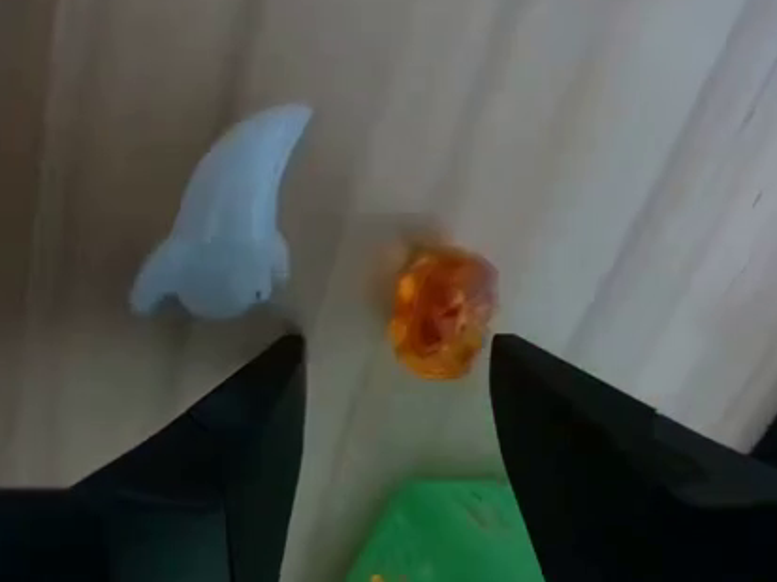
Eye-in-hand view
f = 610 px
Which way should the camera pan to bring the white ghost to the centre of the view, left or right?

left

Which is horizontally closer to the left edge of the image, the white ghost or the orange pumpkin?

the white ghost

